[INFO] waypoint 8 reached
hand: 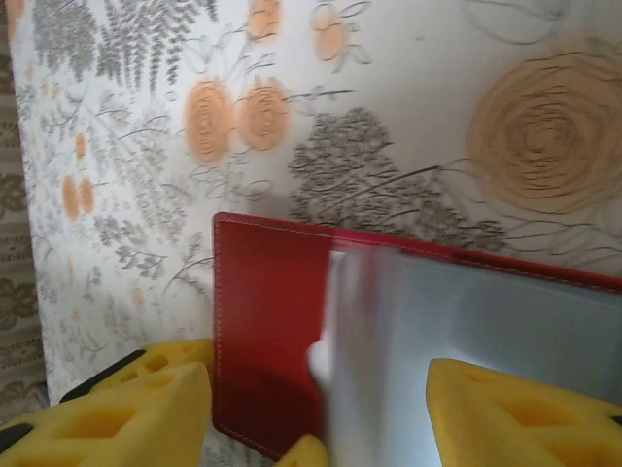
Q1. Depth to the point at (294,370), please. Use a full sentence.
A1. The range from the camera to the point at (294,370) is 14.6 cm.

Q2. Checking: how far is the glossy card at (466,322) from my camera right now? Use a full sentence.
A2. The depth at the glossy card at (466,322) is 10.4 cm.

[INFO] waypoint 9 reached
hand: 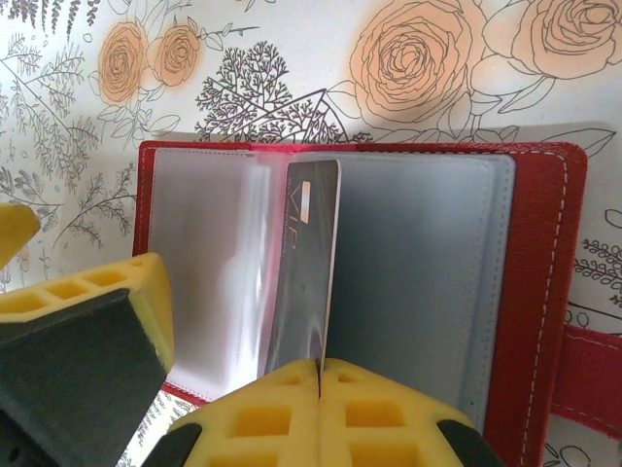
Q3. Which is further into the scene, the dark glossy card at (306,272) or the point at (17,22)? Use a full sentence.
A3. Comparing how far the dark glossy card at (306,272) and the point at (17,22) are from the camera, the farther is the point at (17,22).

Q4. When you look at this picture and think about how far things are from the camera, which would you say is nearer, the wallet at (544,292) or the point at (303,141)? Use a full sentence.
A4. Of the point at (303,141) and the wallet at (544,292), the one nearer the lens is the wallet at (544,292).

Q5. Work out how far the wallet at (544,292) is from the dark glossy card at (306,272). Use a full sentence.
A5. Taking depth into account, the wallet at (544,292) and the dark glossy card at (306,272) are 5.9 cm apart.

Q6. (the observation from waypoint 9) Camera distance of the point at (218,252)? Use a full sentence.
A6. The z-distance from the camera to the point at (218,252) is 14.5 cm.

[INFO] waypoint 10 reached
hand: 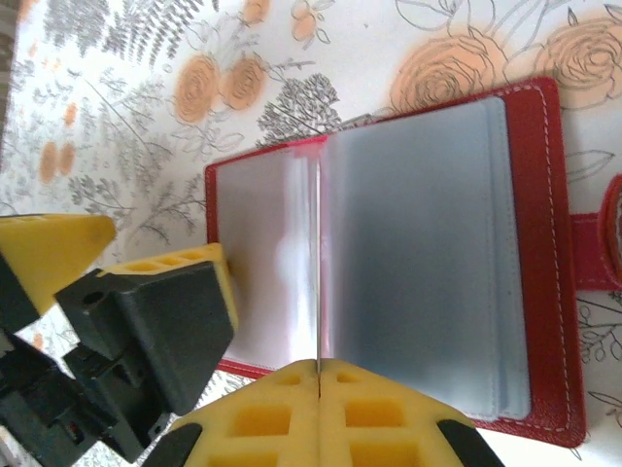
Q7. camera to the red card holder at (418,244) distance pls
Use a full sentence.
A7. The z-distance from the camera to the red card holder at (418,244) is 12.4 cm.

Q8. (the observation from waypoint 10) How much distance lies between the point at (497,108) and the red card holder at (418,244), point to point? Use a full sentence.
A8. The straight-line distance between the point at (497,108) and the red card holder at (418,244) is 4.8 cm.

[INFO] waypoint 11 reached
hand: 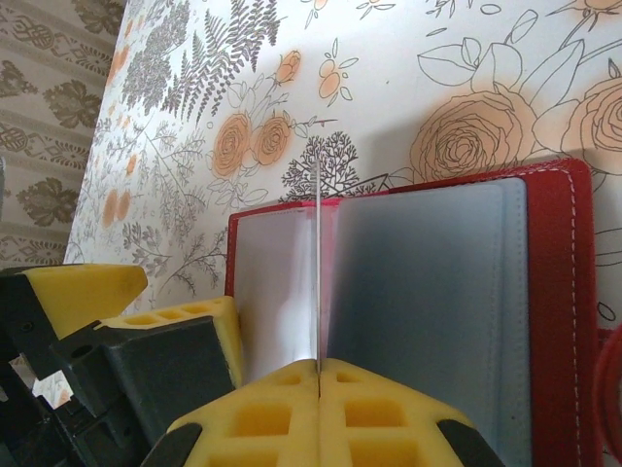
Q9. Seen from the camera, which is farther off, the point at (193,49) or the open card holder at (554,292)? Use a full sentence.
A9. Of the point at (193,49) and the open card holder at (554,292), the more remote from the camera is the point at (193,49).

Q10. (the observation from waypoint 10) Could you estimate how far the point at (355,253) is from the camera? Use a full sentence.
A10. The estimated depth of the point at (355,253) from the camera is 13.7 cm.

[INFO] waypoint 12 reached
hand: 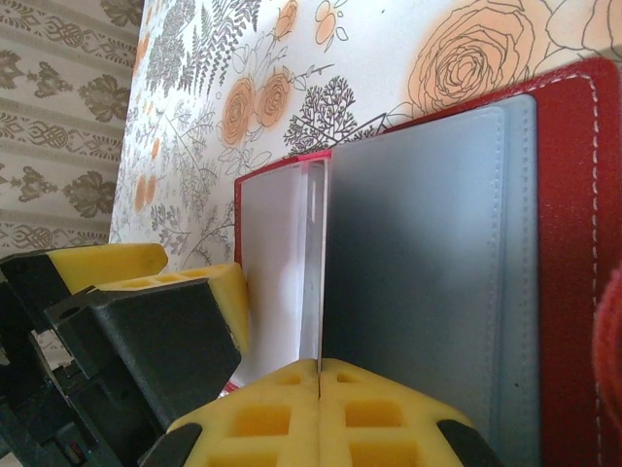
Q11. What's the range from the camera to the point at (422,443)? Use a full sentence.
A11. In camera coordinates, the point at (422,443) has a depth of 5.8 cm.

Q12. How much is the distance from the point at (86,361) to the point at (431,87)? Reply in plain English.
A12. Straight-line distance, the point at (86,361) to the point at (431,87): 13.1 cm.

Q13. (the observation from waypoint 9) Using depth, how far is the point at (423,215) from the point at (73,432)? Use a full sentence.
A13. The direct distance between the point at (423,215) and the point at (73,432) works out to 10.7 cm.

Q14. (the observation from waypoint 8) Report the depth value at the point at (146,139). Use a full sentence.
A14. Along the camera's viewing axis, the point at (146,139) is 22.7 cm out.

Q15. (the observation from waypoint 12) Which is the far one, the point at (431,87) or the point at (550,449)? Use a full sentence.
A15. Seen from the camera, of the point at (431,87) and the point at (550,449) the further one is the point at (431,87).

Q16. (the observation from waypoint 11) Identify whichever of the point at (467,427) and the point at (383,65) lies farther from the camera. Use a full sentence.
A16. Seen from the camera, of the point at (467,427) and the point at (383,65) the further one is the point at (383,65).

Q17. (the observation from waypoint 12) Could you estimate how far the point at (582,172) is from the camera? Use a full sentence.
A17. The range from the camera to the point at (582,172) is 7.4 cm.

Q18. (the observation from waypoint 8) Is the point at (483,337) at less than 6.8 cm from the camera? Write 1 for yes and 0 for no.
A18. 0

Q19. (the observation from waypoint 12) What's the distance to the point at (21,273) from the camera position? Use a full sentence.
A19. The depth at the point at (21,273) is 19.4 cm.

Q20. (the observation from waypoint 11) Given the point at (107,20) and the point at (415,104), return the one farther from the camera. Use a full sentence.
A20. Out of the point at (107,20) and the point at (415,104), the one further from the camera is the point at (107,20).

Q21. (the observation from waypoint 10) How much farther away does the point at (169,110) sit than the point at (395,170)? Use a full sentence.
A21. The front-to-back separation from the point at (395,170) back to the point at (169,110) is 10.4 cm.

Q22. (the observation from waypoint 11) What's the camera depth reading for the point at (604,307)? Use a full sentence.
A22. The z-distance from the camera to the point at (604,307) is 8.8 cm.

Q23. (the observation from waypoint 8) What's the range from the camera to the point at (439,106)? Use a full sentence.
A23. The distance between the camera and the point at (439,106) comes out to 11.0 cm.

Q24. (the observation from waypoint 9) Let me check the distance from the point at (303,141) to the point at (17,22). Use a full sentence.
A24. The distance of the point at (303,141) from the point at (17,22) is about 24.3 cm.

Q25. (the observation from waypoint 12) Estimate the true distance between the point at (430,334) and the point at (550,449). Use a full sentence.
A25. The distance separating the point at (430,334) and the point at (550,449) is roughly 3.3 cm.

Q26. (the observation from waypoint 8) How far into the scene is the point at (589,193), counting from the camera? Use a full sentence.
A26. From where the picture was taken, the point at (589,193) is about 8.9 cm away.

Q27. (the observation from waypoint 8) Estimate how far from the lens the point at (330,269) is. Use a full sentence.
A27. From the look of it, the point at (330,269) is 13.3 cm from the camera.

